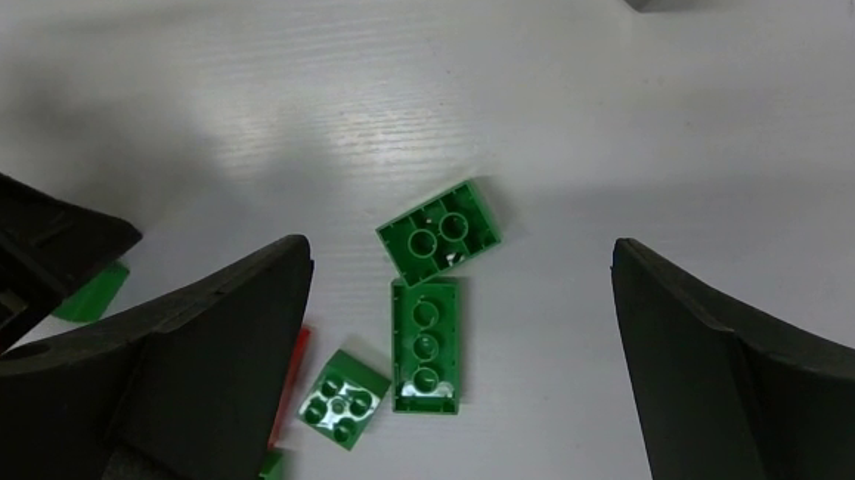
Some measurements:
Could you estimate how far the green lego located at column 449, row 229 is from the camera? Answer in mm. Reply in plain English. The green lego located at column 449, row 229 sits 262 mm from the camera.
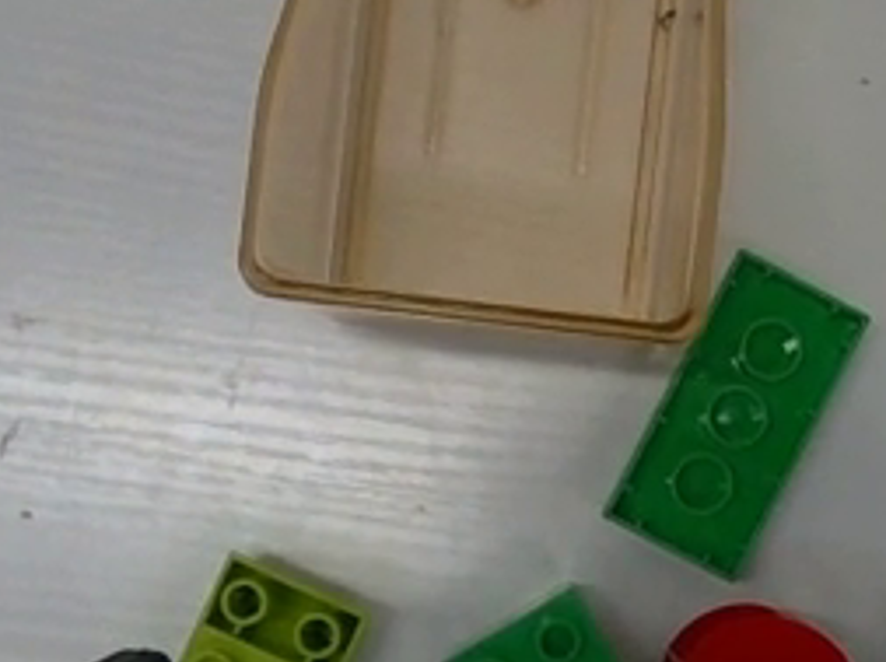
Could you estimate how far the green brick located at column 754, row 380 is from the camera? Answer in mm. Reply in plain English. The green brick located at column 754, row 380 sits 294 mm from the camera.
